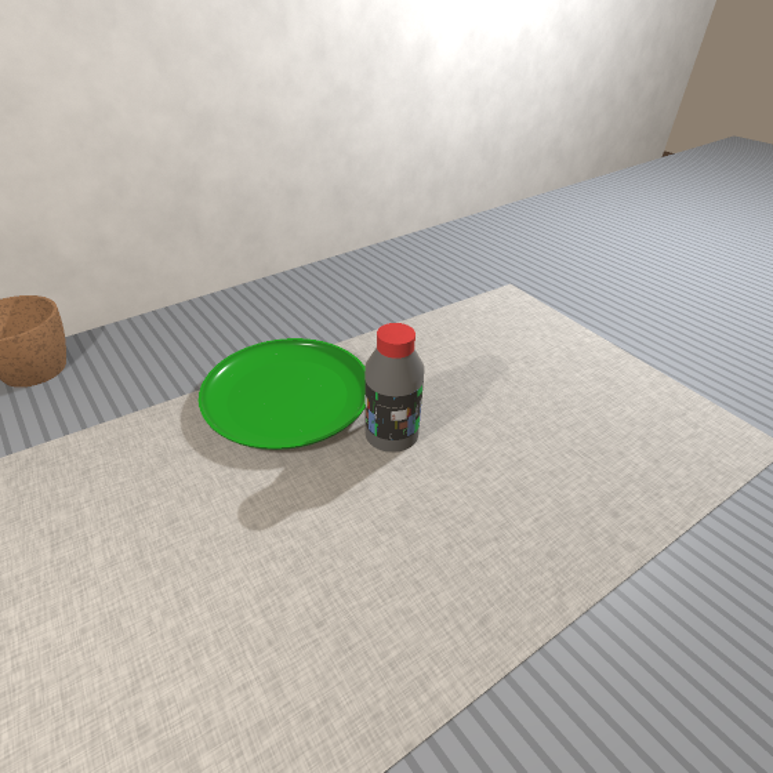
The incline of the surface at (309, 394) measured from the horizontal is 0 degrees.
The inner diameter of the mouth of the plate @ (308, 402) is 15.6 centimetres.
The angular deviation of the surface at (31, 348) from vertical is 7 degrees.
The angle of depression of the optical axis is 40 degrees.
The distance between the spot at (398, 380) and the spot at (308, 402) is 12.6 centimetres.
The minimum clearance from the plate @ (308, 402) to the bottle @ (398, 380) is 0.5 centimetres.
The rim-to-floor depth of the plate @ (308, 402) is 1.2 centimetres.
